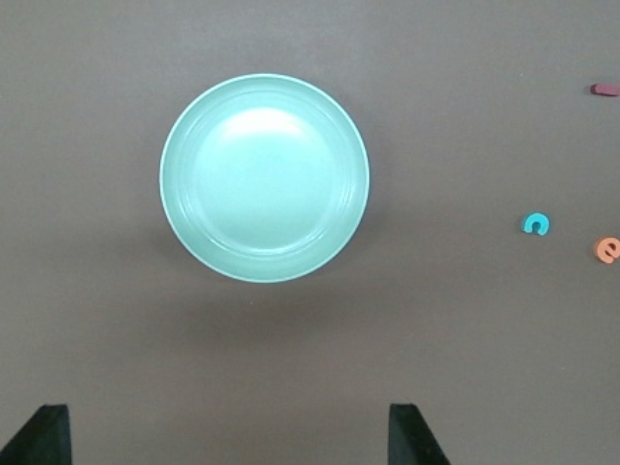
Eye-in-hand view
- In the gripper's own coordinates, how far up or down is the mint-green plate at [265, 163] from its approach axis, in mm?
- Up by 77mm.
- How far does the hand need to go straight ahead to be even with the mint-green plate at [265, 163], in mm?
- 370mm.
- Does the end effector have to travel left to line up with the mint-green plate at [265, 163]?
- No.
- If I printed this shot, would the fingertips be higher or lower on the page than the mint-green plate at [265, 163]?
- Lower.
